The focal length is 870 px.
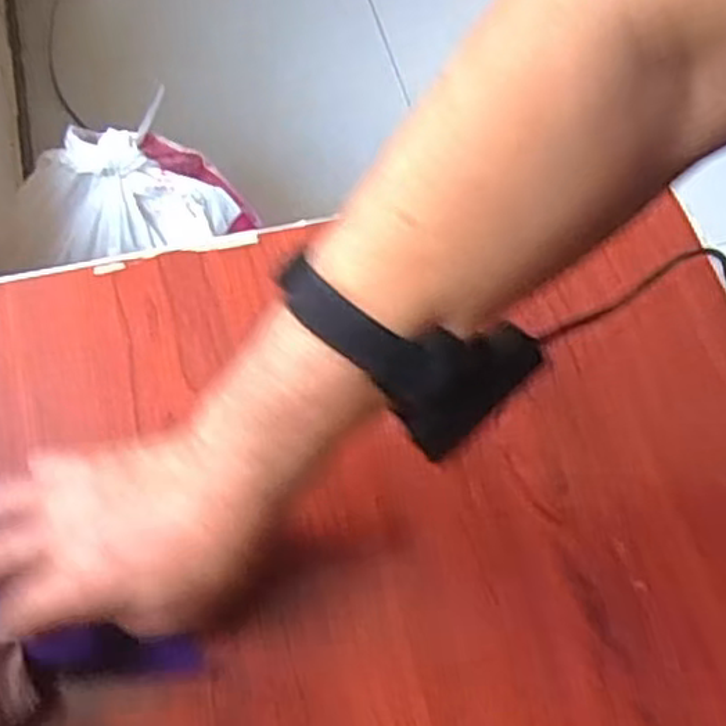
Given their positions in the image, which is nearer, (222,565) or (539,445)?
(222,565)

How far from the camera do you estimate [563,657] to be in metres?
0.481

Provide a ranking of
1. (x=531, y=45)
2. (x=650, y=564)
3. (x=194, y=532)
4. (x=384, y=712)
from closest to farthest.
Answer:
(x=531, y=45) → (x=194, y=532) → (x=384, y=712) → (x=650, y=564)

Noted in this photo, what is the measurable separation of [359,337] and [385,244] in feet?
0.136

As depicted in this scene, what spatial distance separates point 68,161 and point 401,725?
591 mm

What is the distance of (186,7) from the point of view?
1871 mm

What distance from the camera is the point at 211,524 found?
390 mm

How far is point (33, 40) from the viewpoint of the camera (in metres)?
1.723

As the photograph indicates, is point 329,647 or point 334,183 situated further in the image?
point 334,183

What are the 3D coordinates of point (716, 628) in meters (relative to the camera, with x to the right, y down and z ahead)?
(0.181, 0.139, 0.500)

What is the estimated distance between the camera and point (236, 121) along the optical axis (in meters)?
2.016

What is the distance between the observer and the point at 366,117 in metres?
2.141

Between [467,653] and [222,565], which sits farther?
[467,653]

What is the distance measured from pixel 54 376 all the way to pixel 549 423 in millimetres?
296

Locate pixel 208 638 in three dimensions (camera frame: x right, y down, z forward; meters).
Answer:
(-0.082, 0.143, 0.449)

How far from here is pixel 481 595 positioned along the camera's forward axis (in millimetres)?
488

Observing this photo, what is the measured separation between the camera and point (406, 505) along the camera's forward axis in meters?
0.503

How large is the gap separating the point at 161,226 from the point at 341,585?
458 mm

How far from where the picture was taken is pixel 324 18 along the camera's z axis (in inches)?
79.15

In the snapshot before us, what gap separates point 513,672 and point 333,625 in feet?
0.312

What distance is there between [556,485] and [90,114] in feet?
5.384

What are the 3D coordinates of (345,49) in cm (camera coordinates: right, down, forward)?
(-4.9, -74.1, 206.7)

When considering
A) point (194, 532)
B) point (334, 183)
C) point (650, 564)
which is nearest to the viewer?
point (194, 532)
